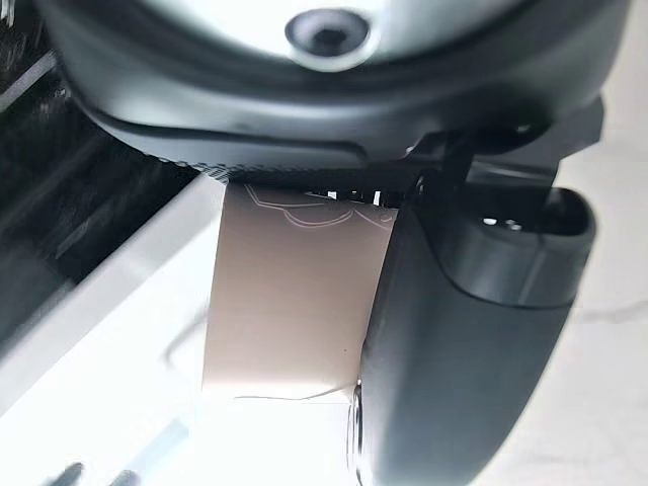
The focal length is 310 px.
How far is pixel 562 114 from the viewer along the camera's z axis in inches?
2.16

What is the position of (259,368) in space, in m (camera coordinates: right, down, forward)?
(-0.027, 0.038, 0.105)

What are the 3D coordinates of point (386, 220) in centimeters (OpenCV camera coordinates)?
(1.6, -1.2, 10.3)

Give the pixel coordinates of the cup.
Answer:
[294,295]

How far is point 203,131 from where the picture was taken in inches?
2.41

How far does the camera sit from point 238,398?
0.349ft

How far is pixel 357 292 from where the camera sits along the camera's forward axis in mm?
102

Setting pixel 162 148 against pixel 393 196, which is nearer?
pixel 162 148

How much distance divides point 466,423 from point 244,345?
0.231 ft

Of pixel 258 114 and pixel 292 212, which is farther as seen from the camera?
pixel 292 212

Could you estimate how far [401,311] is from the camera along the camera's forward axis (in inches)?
2.81

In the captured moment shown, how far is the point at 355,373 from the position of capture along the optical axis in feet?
0.336

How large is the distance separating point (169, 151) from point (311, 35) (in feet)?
0.129

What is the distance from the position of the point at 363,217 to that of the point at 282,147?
4.8cm

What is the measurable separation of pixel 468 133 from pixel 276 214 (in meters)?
0.066

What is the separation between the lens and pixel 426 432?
76 mm

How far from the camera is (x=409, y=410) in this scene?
0.076 metres
